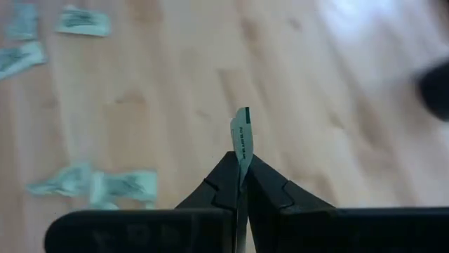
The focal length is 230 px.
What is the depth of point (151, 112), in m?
0.25
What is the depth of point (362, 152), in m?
0.28
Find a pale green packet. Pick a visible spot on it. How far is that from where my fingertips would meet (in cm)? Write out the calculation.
Where the fingertips would meet: at (245, 164), depth ≈ 10.9 cm
Pale green packet: at (85, 22), depth ≈ 26.4 cm
Forward = object depth - fingertip depth = 26.4 - 10.9 = 15.5 cm
Right of the fingertips ≈ -17.2 cm
Down from the fingertips ≈ -13.9 cm
Total distance = √(forward² + right² + down²) = √(15.5² + (-17.2)² + (-13.9)²) = 27.0 cm
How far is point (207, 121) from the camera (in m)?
0.26
